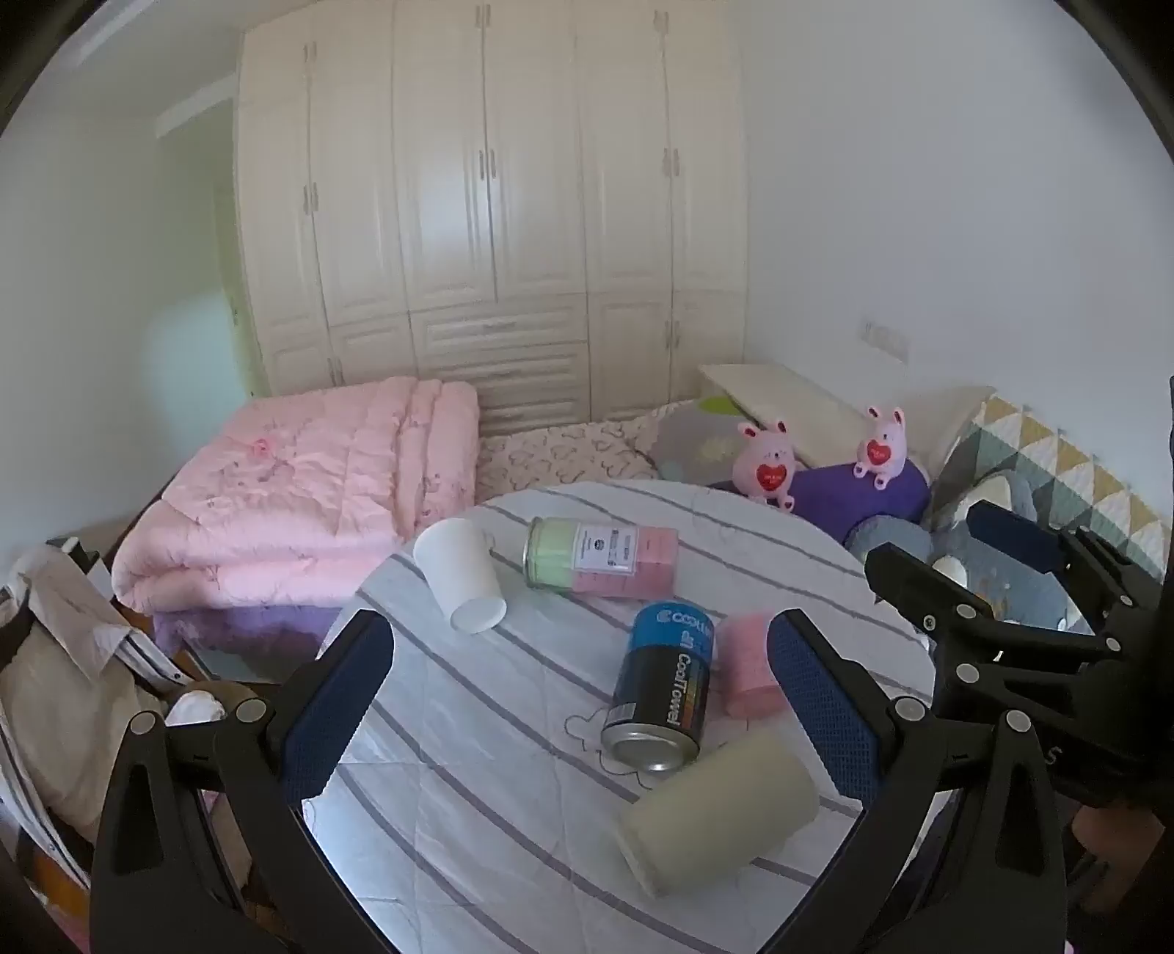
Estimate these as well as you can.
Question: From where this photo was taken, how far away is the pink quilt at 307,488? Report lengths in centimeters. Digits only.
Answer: 90.2

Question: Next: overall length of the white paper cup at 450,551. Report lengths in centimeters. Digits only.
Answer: 10.3

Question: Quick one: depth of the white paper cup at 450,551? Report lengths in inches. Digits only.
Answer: 14.8

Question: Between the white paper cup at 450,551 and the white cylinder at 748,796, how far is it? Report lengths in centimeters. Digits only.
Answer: 29.7

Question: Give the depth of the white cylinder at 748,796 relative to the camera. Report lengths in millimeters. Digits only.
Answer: 184

